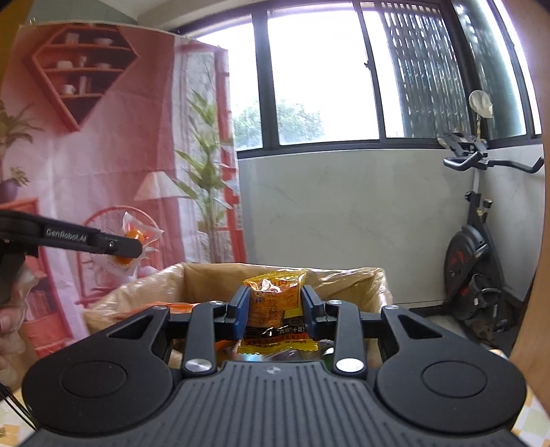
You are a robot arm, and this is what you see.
From the viewpoint of this photo, the spot at pixel (292, 226) is 164.6 cm away.
Between the spot at pixel (357, 347) and the spot at pixel (165, 166), the one closer to the camera is the spot at pixel (357, 347).
Relative to the camera, the spot at pixel (231, 216) sits at a depth of 144.6 cm.
The z-distance from the camera to the spot at pixel (64, 216) is 76.8 cm.
From the viewpoint of this photo, the spot at pixel (184, 160) is 120.3 cm away.
